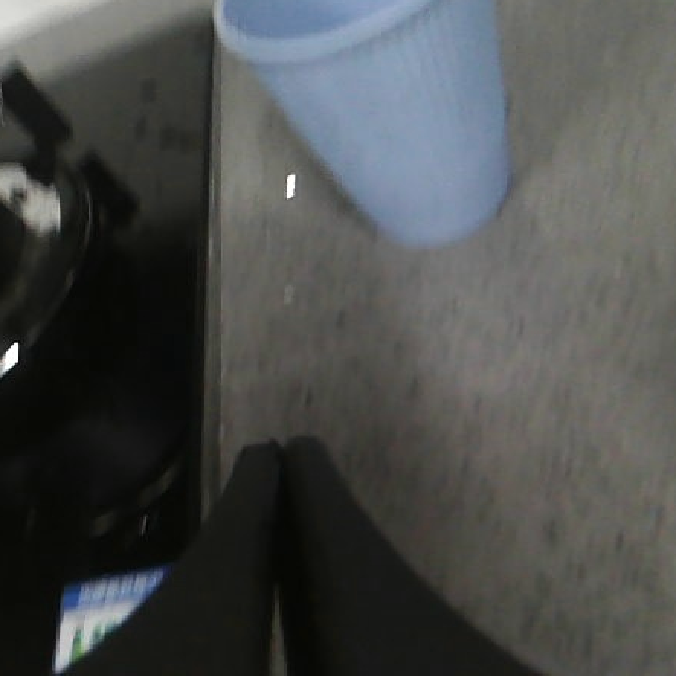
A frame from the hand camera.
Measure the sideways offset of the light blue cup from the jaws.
Probably 2.2cm to the right.
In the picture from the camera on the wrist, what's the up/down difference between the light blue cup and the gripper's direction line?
Moving 6.5cm up aligns it.
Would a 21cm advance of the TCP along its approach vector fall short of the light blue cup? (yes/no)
no
